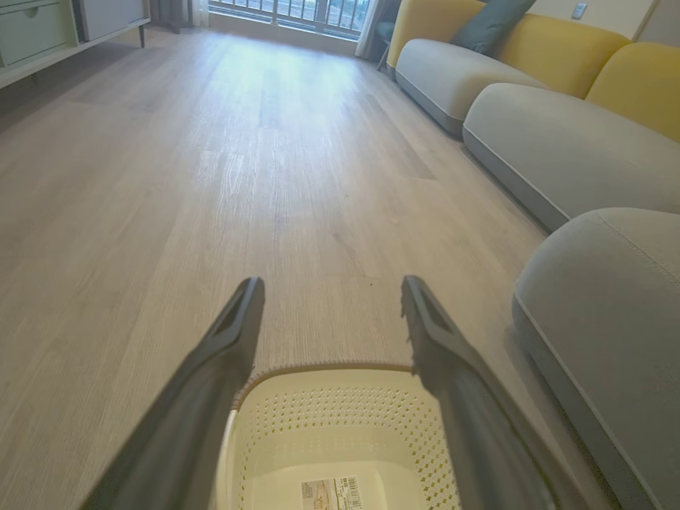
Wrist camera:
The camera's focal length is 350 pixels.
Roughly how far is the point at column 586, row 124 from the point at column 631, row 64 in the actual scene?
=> 72.5 centimetres
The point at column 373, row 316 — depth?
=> 77.3 centimetres
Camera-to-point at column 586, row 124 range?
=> 113.5 centimetres
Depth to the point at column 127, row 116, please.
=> 133.7 centimetres
